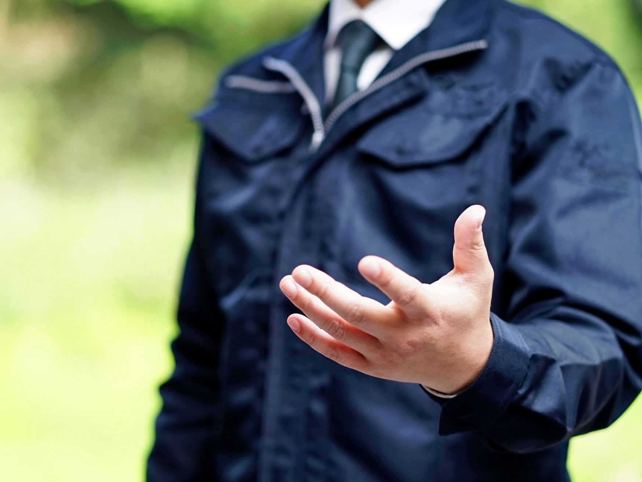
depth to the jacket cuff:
871 mm
